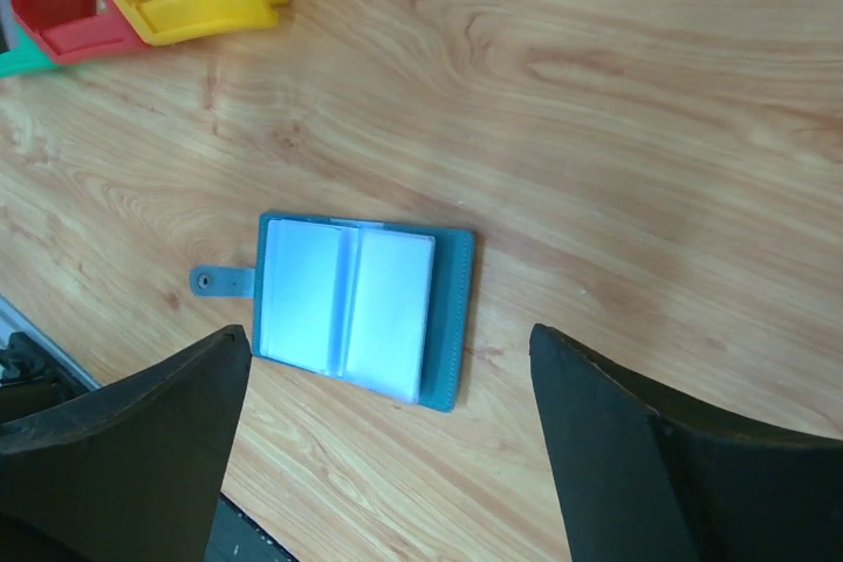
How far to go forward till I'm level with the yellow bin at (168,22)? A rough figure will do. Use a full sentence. Depth-wise, along the approach, the yellow bin at (168,22) lies in front of the fingers by 0.27 m.
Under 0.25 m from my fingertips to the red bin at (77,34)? no
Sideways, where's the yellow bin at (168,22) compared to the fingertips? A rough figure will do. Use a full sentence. In the left-right direction, the yellow bin at (168,22) is displaced from the claw by 0.15 m left.
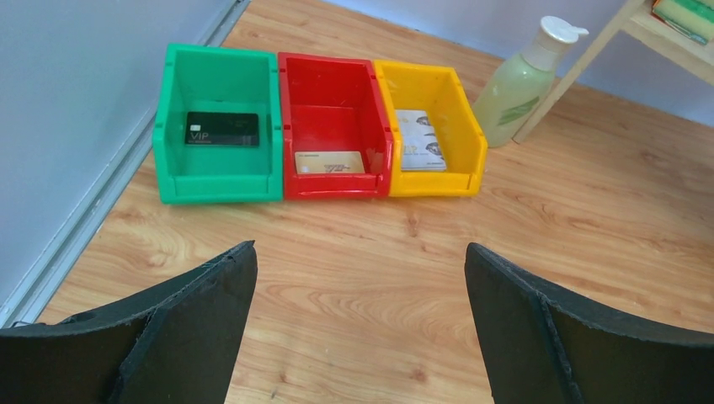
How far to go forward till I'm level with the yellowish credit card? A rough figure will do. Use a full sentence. Depth-wise, along the approach, the yellowish credit card lies in front of the fingers by 0.25 m.
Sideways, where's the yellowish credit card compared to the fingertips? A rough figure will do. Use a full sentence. In the left-right direction, the yellowish credit card is displaced from the claw by 0.06 m left.
